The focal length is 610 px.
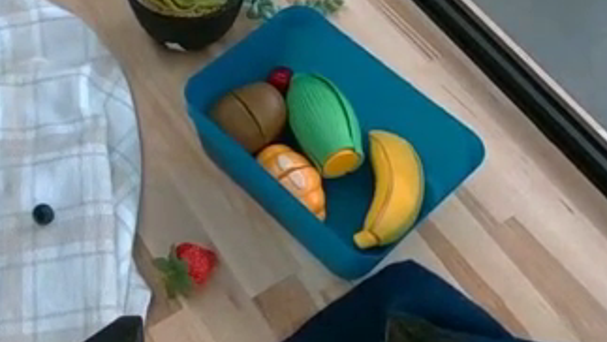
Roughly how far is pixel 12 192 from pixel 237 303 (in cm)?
18.4

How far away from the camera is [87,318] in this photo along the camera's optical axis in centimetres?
38.4

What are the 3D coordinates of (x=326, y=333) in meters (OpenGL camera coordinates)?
(0.014, -0.111, -0.414)

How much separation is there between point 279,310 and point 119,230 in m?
0.128

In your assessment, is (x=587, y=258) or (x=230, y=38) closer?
(x=587, y=258)

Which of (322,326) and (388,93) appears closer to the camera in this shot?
(322,326)

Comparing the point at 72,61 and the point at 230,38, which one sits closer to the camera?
the point at 72,61

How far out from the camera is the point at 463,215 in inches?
19.06

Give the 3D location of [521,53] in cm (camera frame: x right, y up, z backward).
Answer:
(17.9, 9.6, -55.6)

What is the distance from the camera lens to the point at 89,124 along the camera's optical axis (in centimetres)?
45.9

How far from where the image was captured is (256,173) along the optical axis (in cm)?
42.4

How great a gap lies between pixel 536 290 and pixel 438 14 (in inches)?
10.01

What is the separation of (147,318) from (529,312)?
0.270 meters

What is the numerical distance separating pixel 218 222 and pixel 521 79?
27.5 centimetres

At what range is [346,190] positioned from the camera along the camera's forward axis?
481mm

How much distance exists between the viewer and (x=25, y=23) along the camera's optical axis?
1.602ft

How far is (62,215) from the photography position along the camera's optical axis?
41.9 cm

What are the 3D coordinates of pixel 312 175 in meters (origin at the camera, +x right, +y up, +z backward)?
(0.005, -0.004, -0.451)

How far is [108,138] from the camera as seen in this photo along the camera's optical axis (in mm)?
458

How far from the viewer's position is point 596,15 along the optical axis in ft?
6.000

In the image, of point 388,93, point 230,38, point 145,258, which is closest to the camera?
point 145,258

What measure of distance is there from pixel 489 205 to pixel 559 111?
10.0 cm

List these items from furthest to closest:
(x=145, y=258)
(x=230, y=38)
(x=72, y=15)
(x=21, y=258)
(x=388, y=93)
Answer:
(x=230, y=38) > (x=72, y=15) > (x=388, y=93) > (x=145, y=258) > (x=21, y=258)
